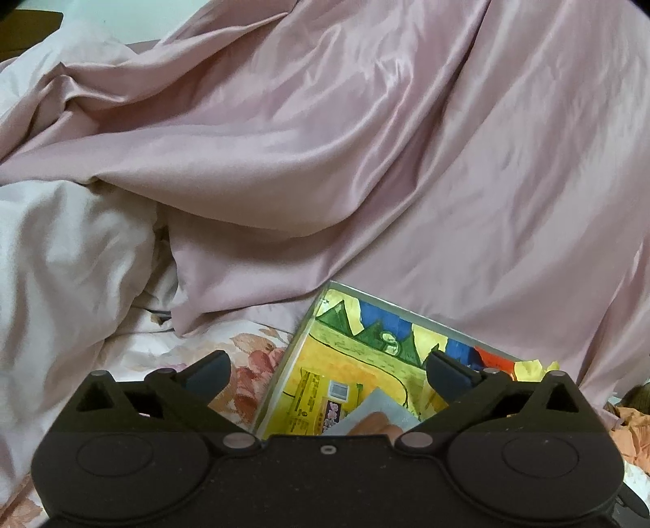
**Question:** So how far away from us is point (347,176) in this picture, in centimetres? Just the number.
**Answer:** 28.7

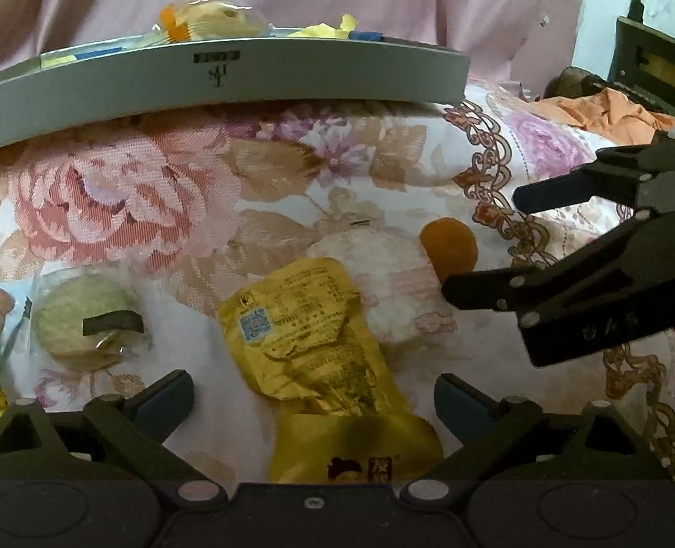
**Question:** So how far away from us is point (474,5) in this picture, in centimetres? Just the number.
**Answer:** 50.6

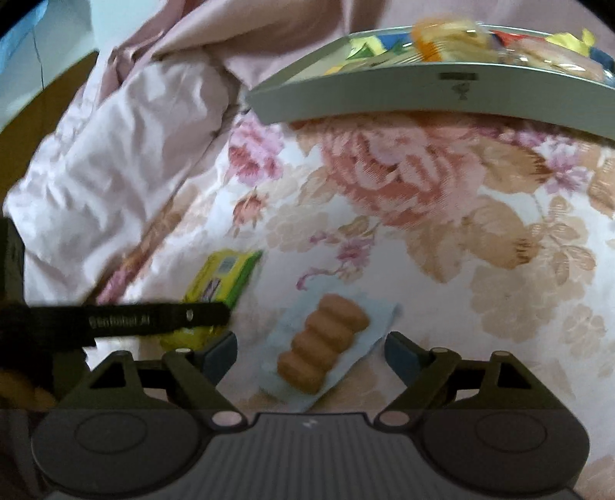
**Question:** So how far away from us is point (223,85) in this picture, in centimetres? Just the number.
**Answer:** 35.6

